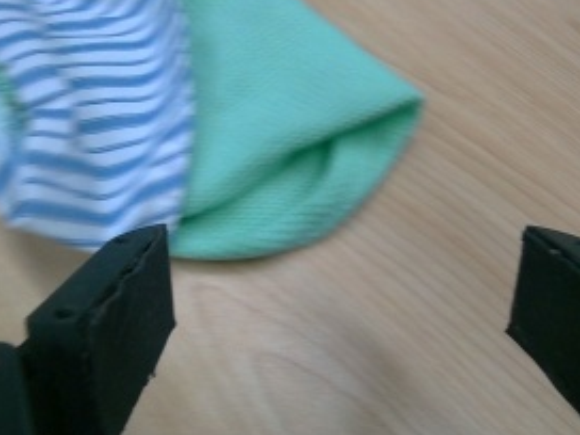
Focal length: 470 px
Prompt: Of point column 218, row 58 and point column 559, row 323, which lies nearer to the camera?
Response: point column 559, row 323

Prompt: Of the cloth near column 171, row 103 and point column 344, row 384, which lies nearer to the camera?
Response: point column 344, row 384

Prompt: Of point column 393, row 231 and point column 463, row 391, which lies nearer to the camera?
Response: point column 463, row 391

Prompt: Of point column 33, row 173 and point column 361, row 246, which lies nearer to the camera?
Response: point column 33, row 173

Prompt: What's the spatial distance between the cloth near column 171, row 103 and point column 463, row 391? Give it in cm.
Response: 13

